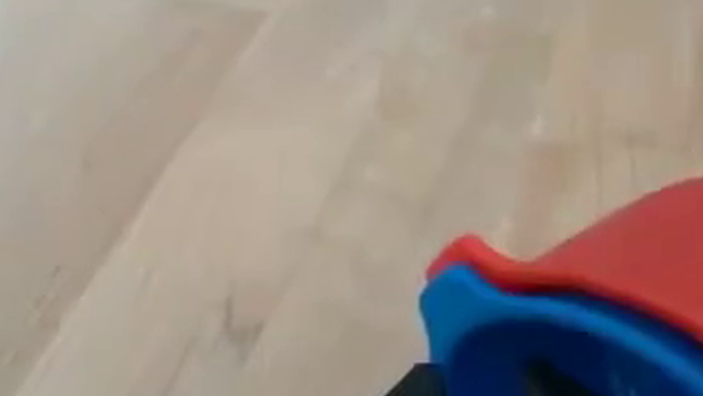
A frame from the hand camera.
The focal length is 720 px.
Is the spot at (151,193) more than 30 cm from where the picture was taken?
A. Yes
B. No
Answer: B
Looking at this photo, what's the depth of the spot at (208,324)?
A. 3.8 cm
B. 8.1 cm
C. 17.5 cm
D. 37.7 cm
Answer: C
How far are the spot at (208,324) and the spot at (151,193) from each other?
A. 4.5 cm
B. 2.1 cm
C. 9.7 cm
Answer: A
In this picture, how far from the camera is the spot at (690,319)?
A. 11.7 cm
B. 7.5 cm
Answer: B
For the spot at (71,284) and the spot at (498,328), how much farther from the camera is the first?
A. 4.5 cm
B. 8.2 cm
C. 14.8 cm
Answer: B
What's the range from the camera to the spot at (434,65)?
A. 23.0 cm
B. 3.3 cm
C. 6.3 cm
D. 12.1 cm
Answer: A
